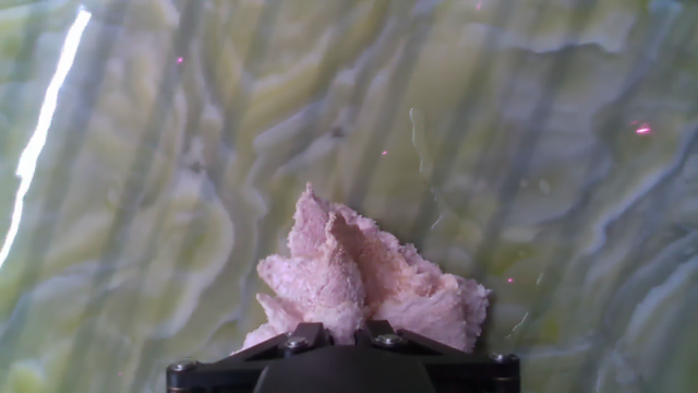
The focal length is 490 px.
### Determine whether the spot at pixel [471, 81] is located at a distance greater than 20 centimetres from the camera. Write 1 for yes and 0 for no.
1

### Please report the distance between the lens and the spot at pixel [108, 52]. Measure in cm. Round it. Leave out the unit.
27

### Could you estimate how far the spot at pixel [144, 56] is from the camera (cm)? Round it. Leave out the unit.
27

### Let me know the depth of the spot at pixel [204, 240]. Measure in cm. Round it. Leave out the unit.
28

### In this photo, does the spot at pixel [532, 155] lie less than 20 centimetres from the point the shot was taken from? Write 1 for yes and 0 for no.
0

